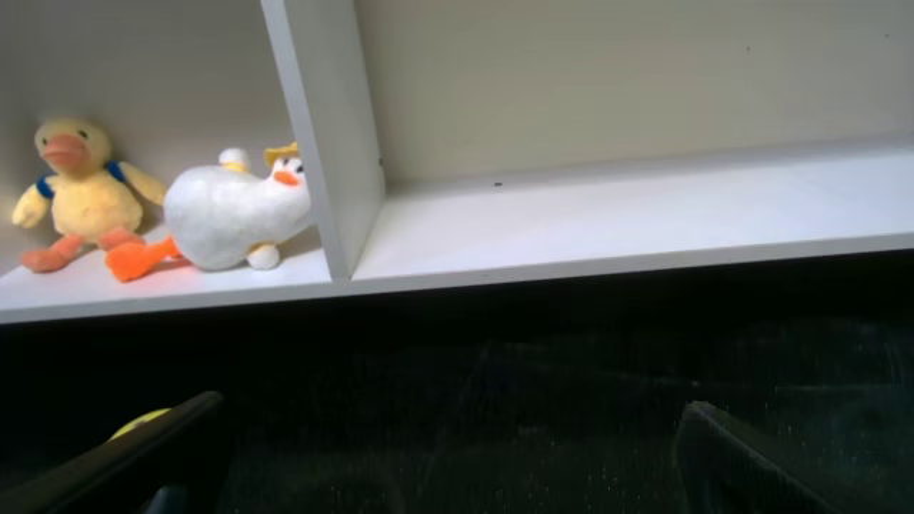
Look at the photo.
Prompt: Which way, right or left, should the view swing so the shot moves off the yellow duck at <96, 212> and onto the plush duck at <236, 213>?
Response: Right

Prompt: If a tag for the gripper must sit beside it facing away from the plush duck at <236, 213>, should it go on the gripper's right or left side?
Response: Right

